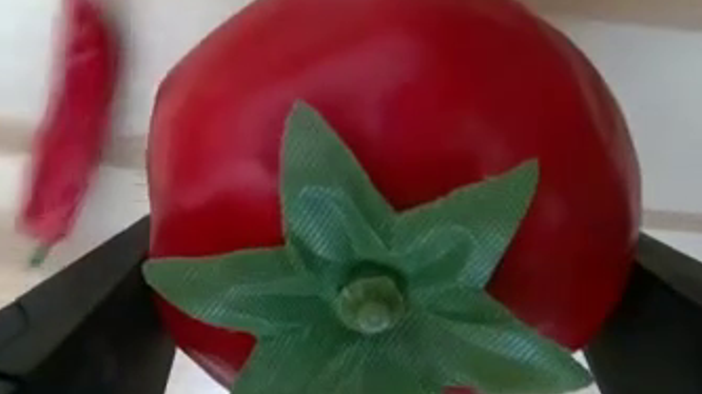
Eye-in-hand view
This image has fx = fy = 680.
> Taking the small red chili at (66, 119) as the fixed target, in which direction, right or left, must the red tomato at (391, 175) travel within the frame? Format: JSON
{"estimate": "left"}
> Is the width of the small red chili at (66, 119) shorter than 3 cm? Format: JSON
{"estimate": true}
> The small red chili at (66, 119) is staying where it is; to get the red tomato at (391, 175) there, must it go farther from the camera or closer to it? Format: JSON
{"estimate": "farther"}
